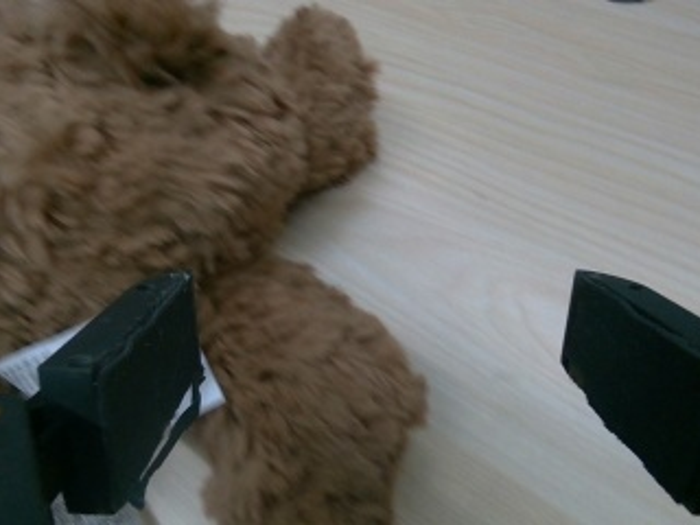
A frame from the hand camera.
- Please report the distance between the lens and the limb near (x=316, y=383). In mm, please. Tell me briefly.
- 148 mm, roughly.
- Please report the distance between the lens and the white tag near (x=25, y=366). In mm, please. Tell me briefly.
- 147 mm, roughly.
- Please report the distance between the lens and the spot at (x=302, y=228). In mm, please. Tell me briefly.
- 230 mm, roughly.
